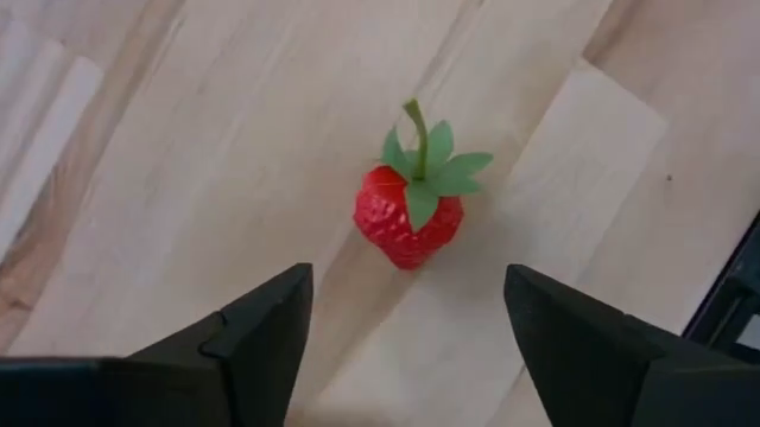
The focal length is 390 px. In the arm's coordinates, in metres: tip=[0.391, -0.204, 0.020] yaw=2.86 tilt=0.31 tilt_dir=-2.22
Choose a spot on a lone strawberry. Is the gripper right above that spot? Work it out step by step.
Lone strawberry: pixel (410, 214)
Going straight down, the gripper lands at: (406, 269)
Offset right in the image ≈ -0.005 m
Offset up in the image ≈ 0.021 m
Image right, in the arm's axes = (cos(yaw), sin(yaw)) = (cos(2.86), sin(2.86)) = (-0.961, 0.278)
Image up, in the arm's axes = (-sin(yaw), cos(yaw)) = (-0.278, -0.961)
Move = offset right * image right + offset up * image up = -0.005 * (-0.961, 0.278) + 0.021 * (-0.278, -0.961) = (-0.001, -0.022) m
New position = tip + move = (0.391, -0.204) + (-0.001, -0.022) = (0.390, -0.226) m
Distance to move = sqrt((-0.001)^2 + (-0.022)^2) = 0.022 m
Lined up (within 0.02 m)? 0.022 >= 0.02, so no
